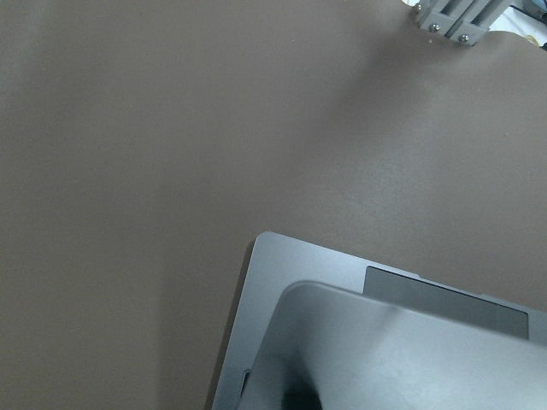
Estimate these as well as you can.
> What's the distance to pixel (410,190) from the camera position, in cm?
about 33.4cm
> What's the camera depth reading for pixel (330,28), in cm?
about 37.4cm
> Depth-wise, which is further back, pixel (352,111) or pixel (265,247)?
pixel (352,111)
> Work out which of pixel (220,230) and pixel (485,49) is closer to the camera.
pixel (220,230)
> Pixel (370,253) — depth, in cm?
about 30.7cm
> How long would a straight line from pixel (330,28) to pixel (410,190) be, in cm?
about 17.1cm
